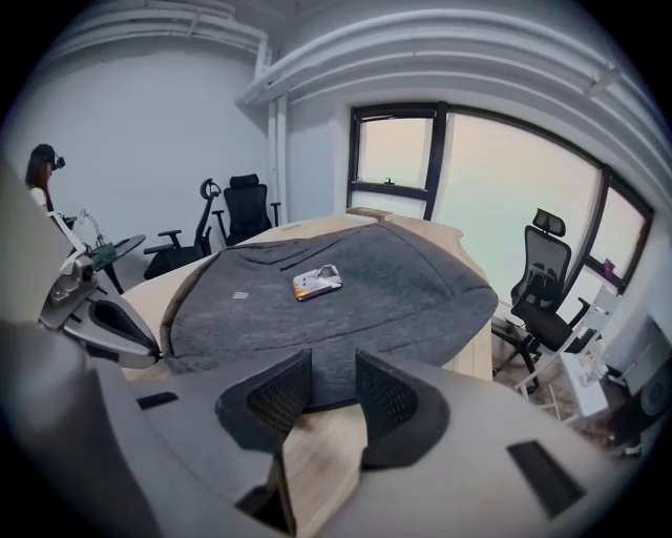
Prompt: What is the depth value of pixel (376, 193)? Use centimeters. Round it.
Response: 156 centimeters

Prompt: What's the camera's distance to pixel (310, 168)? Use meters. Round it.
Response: 1.54 meters

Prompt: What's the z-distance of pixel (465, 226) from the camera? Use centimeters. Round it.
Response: 119 centimeters

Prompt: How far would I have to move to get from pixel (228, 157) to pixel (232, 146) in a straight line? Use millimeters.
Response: 135 millimeters

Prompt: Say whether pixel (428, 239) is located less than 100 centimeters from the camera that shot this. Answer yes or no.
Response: Yes

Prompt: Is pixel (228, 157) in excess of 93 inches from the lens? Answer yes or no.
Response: No

